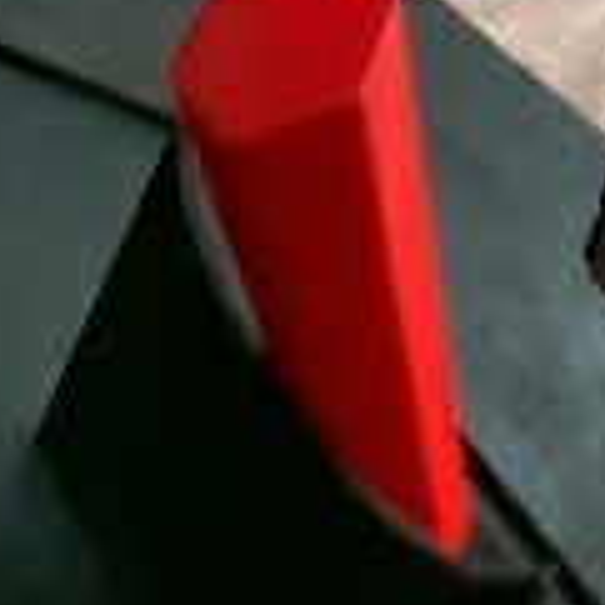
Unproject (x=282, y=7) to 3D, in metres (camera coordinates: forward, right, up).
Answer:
(0.134, -0.003, 0.038)

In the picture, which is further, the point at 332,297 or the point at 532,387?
the point at 532,387

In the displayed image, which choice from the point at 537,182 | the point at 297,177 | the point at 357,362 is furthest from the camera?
the point at 537,182

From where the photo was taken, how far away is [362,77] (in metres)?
0.121

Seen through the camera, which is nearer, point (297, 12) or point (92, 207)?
point (297, 12)

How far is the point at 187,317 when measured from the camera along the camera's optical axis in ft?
0.620

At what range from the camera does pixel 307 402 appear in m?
0.169

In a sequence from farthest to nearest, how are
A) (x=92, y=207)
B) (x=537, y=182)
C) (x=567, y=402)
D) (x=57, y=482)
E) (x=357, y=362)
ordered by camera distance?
(x=537, y=182) > (x=567, y=402) > (x=92, y=207) > (x=57, y=482) > (x=357, y=362)

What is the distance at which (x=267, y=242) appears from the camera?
13.7 cm

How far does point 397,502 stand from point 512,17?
0.486 m

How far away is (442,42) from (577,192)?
0.436 feet

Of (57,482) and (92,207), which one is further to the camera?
(92,207)

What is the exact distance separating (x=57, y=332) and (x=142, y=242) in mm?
72

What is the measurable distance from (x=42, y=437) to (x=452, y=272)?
0.269 meters

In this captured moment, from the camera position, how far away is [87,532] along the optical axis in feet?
0.667

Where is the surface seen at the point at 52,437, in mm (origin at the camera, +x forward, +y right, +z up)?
(214, -64, -26)

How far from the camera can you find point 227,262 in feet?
0.628

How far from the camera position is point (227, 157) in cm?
12.5

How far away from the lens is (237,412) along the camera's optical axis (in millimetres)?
178

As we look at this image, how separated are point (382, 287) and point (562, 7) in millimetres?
507

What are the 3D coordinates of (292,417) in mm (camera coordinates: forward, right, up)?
(169, -2, -18)

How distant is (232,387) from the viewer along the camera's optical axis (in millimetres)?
180

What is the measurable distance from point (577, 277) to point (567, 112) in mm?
109
